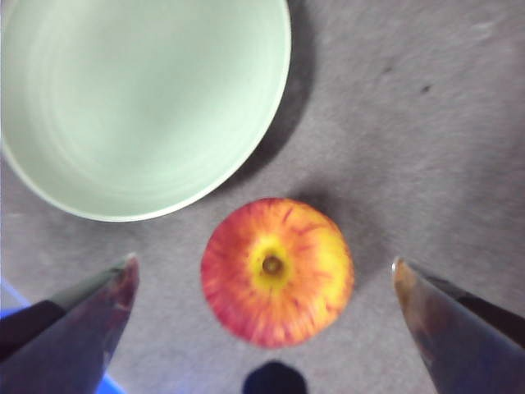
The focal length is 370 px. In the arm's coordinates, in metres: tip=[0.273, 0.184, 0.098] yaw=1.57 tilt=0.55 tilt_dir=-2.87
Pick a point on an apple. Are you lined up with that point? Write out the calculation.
Apple: at (277, 271)
Where the gripper would land: (278, 265)
Gap right in the picture ≈ -0.001 m
Gap up in the picture ≈ -0.003 m
Picture right, in the arm's axes = (cos(yaw), sin(yaw)) = (cos(1.57), sin(1.57)) = (0.001, 1.000)
Picture up, in the arm's axes = (-sin(yaw), cos(yaw)) = (-1.000, 0.001)
Move = gap right × picture right + gap up × picture up = -0.001 × (0.001, 1.000) + (-0.003) × (-1.000, 0.001) = (0.003, -0.001) m
New position = tip + move = (0.273, 0.184) + (0.003, -0.001) = (0.276, 0.183) m
Length of the move = √(0.003² + (-0.001)²) = 0.003 m
Lined up (within 0.02 m)? 0.003 < 0.02, so yes
